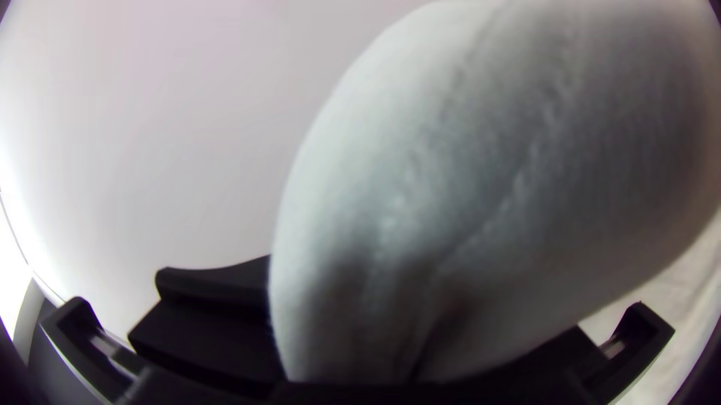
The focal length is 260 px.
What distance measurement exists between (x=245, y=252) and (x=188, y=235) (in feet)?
0.289

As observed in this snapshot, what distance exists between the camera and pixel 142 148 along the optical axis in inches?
9.63

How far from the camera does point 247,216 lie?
0.296 m

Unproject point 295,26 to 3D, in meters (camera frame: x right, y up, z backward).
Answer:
(-0.067, 0.149, -0.227)

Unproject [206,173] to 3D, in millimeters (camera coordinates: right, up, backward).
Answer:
(-186, -2, -270)

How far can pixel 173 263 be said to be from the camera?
320 mm

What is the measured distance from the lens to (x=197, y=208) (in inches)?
11.13

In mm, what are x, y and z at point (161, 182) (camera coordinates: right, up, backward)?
(-263, -14, -264)

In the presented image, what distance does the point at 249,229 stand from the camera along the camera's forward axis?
305mm

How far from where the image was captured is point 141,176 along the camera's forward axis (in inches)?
10.09

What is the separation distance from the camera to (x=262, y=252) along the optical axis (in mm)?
325

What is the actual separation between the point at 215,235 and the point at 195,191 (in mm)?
69

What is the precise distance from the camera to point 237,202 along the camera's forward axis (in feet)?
0.944

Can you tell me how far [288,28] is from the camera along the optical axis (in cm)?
22.6
